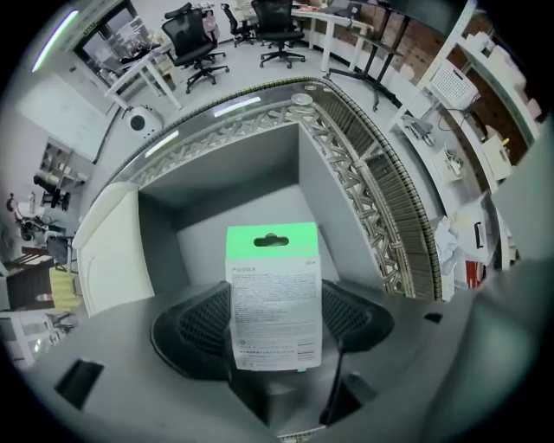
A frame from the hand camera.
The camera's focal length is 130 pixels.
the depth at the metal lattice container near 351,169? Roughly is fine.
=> roughly 131mm
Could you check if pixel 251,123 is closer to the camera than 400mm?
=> yes
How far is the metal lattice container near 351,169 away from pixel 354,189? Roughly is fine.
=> roughly 25mm
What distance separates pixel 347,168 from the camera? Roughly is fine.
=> roughly 131mm
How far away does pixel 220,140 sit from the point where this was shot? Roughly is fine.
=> roughly 147mm
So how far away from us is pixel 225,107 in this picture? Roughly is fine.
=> roughly 152mm
